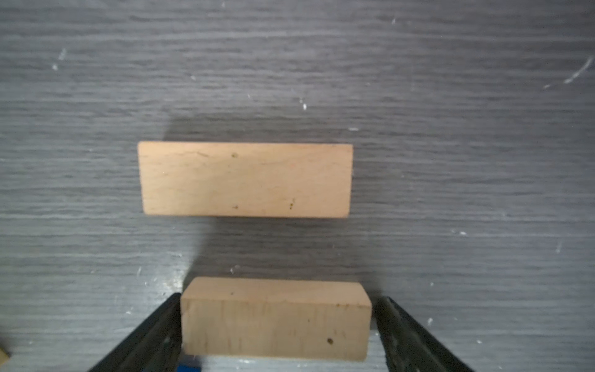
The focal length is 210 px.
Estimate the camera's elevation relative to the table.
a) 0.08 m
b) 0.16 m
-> a)
